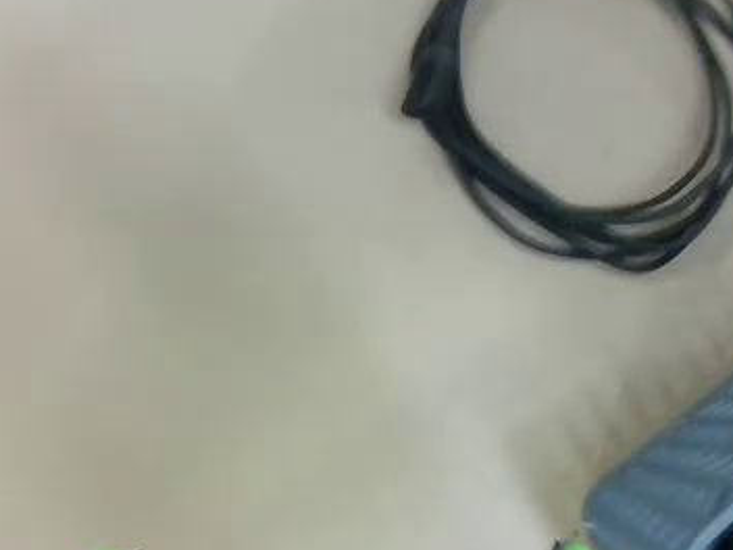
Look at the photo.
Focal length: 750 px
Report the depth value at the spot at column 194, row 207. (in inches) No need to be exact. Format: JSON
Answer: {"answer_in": 13}
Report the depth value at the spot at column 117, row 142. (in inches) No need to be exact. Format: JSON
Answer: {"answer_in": 13}
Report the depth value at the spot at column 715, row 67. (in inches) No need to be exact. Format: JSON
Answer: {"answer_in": 13}
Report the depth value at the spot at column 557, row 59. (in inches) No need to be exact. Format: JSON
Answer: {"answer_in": 13}
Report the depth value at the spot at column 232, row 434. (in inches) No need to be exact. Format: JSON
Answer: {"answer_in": 12}
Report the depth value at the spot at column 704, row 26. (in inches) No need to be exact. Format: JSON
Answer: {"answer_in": 14}
